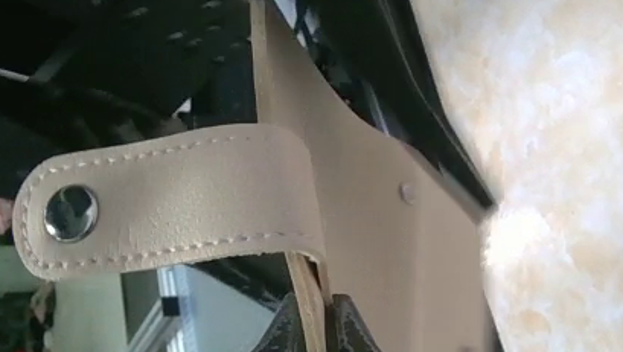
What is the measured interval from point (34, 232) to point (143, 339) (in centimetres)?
91.7

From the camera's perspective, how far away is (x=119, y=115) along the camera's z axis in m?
0.157

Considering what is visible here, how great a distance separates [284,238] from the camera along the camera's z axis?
10.1 cm

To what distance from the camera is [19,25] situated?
13.2 centimetres

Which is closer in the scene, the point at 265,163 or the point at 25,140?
the point at 265,163

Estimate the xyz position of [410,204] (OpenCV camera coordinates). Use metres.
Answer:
(0.025, 0.007, 0.162)

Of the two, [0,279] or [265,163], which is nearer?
[265,163]

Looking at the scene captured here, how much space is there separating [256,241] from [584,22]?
0.316 m

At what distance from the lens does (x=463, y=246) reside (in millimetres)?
183

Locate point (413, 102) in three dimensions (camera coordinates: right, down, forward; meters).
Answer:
(0.022, -0.015, 0.138)

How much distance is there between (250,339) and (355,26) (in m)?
0.617

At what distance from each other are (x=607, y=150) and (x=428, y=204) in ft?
0.696

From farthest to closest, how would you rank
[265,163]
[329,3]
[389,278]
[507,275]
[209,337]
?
[209,337], [507,275], [389,278], [329,3], [265,163]

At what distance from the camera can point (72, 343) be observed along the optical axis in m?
5.052

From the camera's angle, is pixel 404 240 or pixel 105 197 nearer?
pixel 105 197

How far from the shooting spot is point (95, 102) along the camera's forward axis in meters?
0.152

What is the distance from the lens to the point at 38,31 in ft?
0.443

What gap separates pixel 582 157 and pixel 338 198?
257mm

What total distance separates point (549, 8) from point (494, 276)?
0.536ft

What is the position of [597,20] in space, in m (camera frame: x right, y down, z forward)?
(0.154, -0.083, 0.350)

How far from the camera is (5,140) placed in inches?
4.98

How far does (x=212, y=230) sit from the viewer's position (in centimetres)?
10.3

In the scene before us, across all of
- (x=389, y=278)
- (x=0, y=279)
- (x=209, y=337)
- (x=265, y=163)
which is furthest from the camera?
(x=0, y=279)
